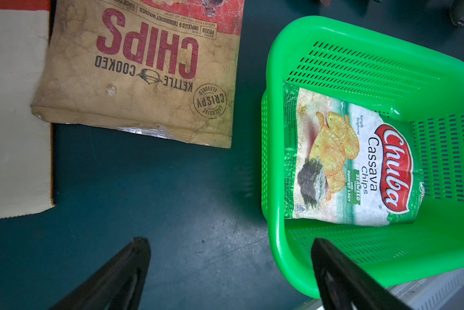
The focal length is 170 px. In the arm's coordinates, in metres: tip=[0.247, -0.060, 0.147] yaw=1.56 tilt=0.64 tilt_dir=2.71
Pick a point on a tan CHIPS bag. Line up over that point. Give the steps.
Tan CHIPS bag: pixel (141, 68)
Spot straight below the gripper: (200, 204)
Offset right in the image ~ -0.074 m
Offset up in the image ~ 0.152 m
Image right, in the arm's axes = (cos(yaw), sin(yaw)) = (cos(1.56), sin(1.56)) = (0.011, 1.000)
Image up, in the arm's axes = (-sin(yaw), cos(yaw)) = (-1.000, 0.011)
Move = offset right * image right + offset up * image up = -0.074 * (0.011, 1.000) + 0.152 * (-1.000, 0.011) = (-0.153, -0.072) m
Target = tip + move = (0.247, -0.060) + (-0.153, -0.072) = (0.094, -0.132) m
Length of the move = sqrt((-0.153)**2 + (-0.072)**2) = 0.169 m
Already lined up (within 0.02 m)? 0.169 >= 0.02, so no
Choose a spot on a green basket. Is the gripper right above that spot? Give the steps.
Green basket: pixel (342, 60)
Spot straight below the gripper: (200, 204)
Offset right in the image ~ 0.163 m
Offset up in the image ~ 0.167 m
Image right, in the arm's axes = (cos(yaw), sin(yaw)) = (cos(1.56), sin(1.56)) = (0.011, 1.000)
Image up, in the arm's axes = (-sin(yaw), cos(yaw)) = (-1.000, 0.011)
Move = offset right * image right + offset up * image up = 0.163 * (0.011, 1.000) + 0.167 * (-1.000, 0.011) = (-0.165, 0.165) m
Target = tip + move = (0.247, -0.060) + (-0.165, 0.165) = (0.082, 0.105) m
Length of the move = sqrt((-0.165)**2 + 0.165**2) = 0.233 m
Lined up (within 0.02 m)? 0.233 >= 0.02, so no
